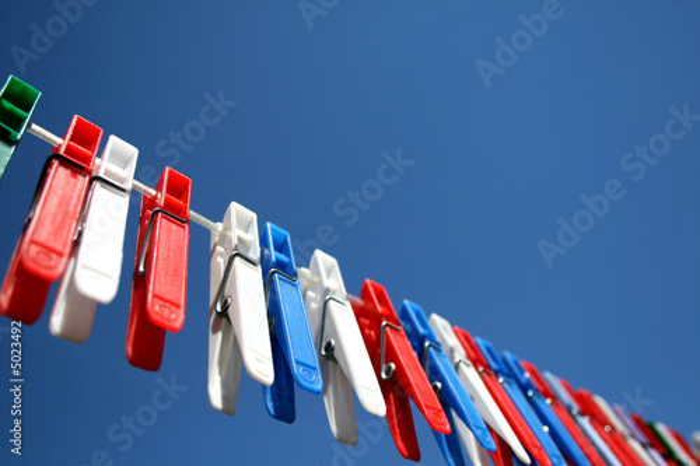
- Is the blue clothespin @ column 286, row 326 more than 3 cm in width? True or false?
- false
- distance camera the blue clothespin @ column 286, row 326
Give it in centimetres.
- 28.4 cm
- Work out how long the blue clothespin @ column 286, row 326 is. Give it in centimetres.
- 7.3 cm
